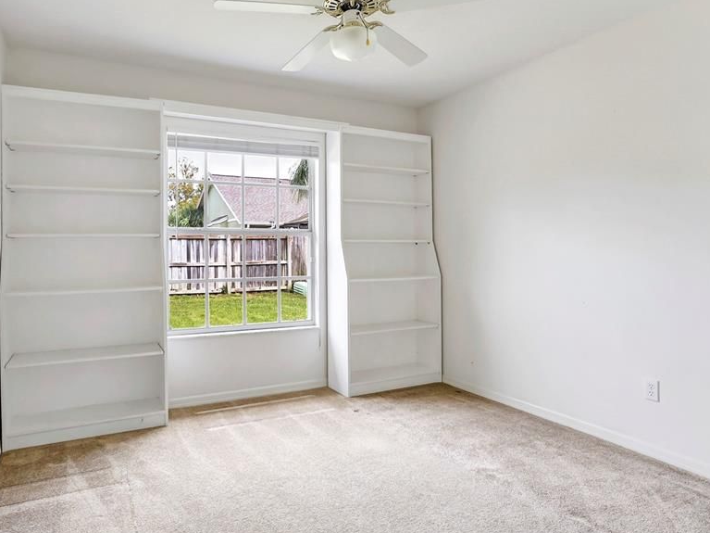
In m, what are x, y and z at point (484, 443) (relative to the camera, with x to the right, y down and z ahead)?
(0.80, 1.11, 3.11)

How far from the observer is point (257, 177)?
4125 millimetres

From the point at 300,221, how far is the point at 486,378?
2.07 metres

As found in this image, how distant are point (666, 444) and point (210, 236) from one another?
132 inches

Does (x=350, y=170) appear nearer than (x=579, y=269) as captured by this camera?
No

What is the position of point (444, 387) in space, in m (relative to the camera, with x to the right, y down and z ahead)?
(0.79, 1.07, 4.39)

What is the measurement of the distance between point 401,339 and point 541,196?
1837 mm

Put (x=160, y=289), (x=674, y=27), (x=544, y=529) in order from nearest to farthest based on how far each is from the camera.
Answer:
(x=544, y=529) < (x=674, y=27) < (x=160, y=289)

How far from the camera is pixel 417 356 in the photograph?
4.76 metres

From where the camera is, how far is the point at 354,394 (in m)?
4.07

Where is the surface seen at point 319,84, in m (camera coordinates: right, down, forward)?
(-0.30, -1.51, 4.03)

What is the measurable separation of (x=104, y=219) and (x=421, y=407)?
108 inches

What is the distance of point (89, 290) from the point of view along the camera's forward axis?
3.05 meters

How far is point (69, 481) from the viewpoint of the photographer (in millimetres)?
2470

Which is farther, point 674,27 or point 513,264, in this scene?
point 513,264

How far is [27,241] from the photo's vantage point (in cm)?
310

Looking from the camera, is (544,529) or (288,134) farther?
(288,134)

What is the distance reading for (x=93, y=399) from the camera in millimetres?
3363

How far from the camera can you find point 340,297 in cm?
414

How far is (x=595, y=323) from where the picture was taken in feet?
10.7

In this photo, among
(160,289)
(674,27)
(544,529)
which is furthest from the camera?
(160,289)

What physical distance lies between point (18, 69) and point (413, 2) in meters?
2.71

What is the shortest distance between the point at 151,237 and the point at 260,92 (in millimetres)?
1516
